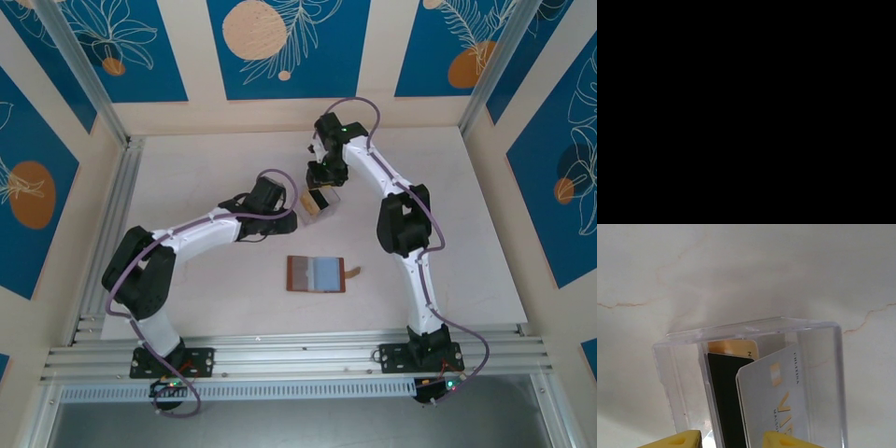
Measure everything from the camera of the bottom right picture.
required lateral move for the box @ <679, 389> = left
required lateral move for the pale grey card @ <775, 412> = right
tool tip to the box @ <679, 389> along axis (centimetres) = 9
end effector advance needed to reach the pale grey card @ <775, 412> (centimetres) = 3
